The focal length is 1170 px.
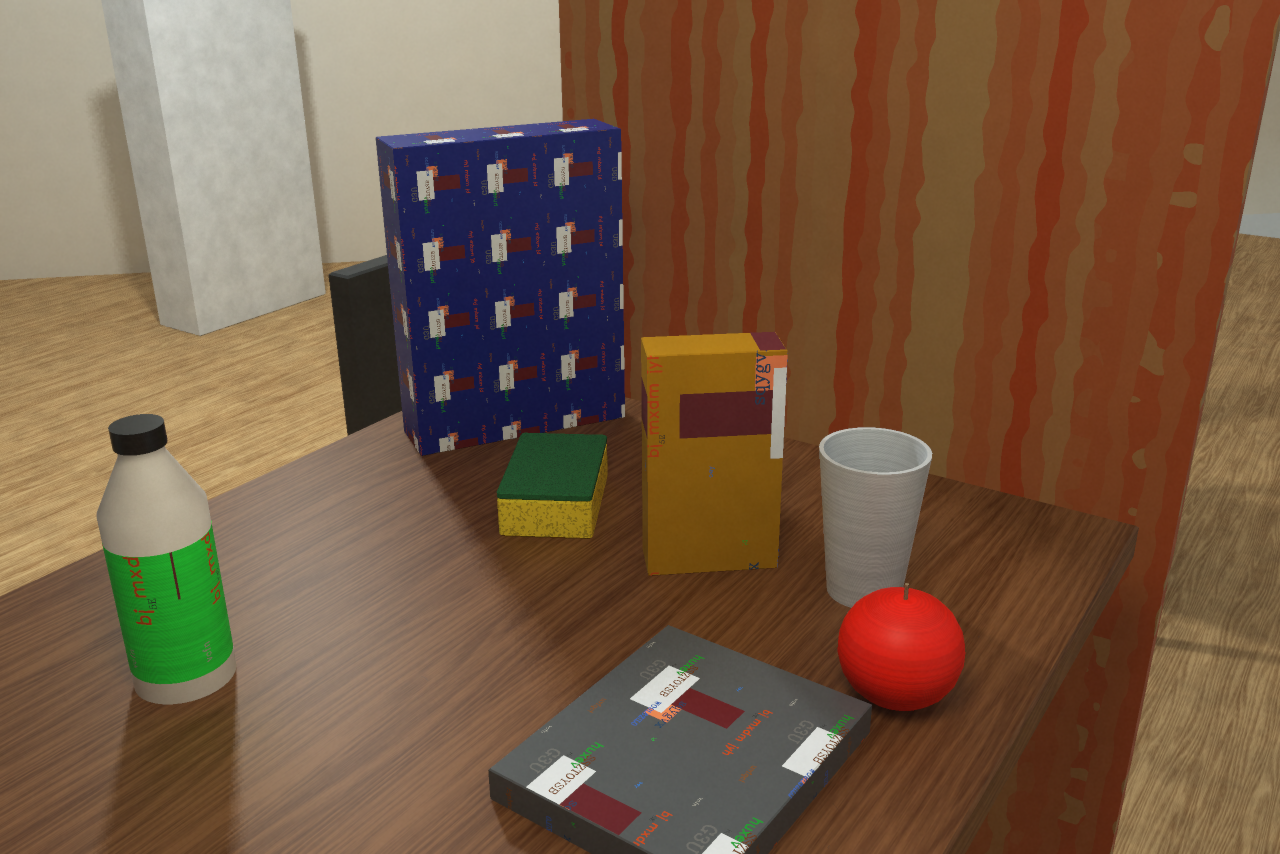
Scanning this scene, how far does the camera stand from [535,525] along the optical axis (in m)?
0.899

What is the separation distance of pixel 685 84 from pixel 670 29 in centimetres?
5.4

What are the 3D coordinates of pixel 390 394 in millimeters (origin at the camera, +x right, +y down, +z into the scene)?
(-444, -58, 2088)

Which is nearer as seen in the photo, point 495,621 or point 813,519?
point 495,621

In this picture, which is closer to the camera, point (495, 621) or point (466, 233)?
point (495, 621)

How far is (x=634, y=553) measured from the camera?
2.892 ft

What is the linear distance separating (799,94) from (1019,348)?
0.312m

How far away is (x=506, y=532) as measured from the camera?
903mm

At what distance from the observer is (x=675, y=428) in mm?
806

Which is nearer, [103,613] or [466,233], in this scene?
[103,613]

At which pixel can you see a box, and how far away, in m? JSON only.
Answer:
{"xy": [682, 753], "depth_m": 0.640}

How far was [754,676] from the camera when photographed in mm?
703

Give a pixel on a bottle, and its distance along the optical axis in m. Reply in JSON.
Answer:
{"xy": [163, 568], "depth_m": 0.682}

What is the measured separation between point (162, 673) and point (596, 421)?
0.492 metres

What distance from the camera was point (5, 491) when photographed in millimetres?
2605

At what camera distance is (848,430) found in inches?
32.16

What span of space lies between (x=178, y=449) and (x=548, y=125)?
207.6 centimetres

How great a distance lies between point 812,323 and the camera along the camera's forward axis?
1175 millimetres

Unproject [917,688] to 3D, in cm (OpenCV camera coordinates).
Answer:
(15.9, 15.0, 67.4)
